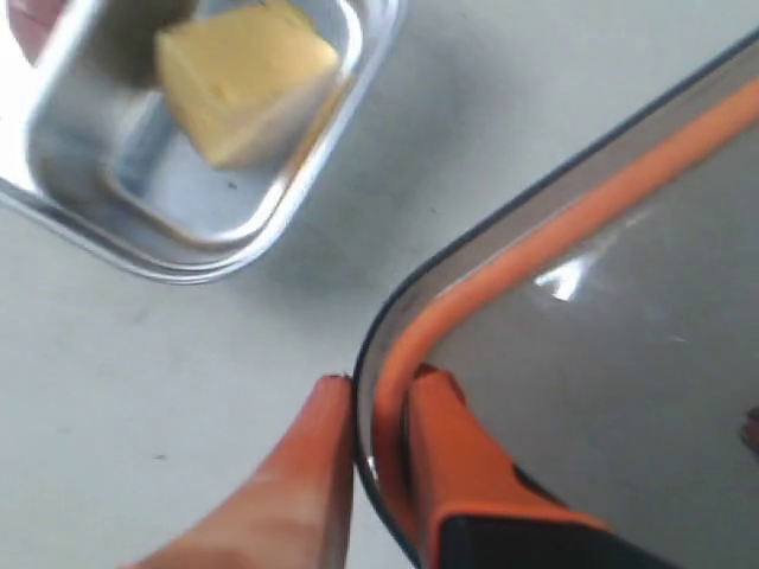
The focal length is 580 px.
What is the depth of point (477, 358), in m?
0.13
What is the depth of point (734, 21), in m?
0.27
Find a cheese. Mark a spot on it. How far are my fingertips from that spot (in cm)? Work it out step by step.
Where the fingertips would meet: at (385, 423), depth ~ 12.0 cm
Cheese: at (246, 80), depth ~ 20.6 cm
Forward = object depth - fingertip depth = 20.6 - 12.0 = 8.6 cm
Right of the fingertips ~ -4.8 cm
Down from the fingertips ~ -9.7 cm
Straight-line distance = sqrt(forward**2 + right**2 + down**2) = sqrt(8.6**2 + (-4.8)**2 + (-9.7)**2) = 13.8 cm
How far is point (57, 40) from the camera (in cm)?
19.0
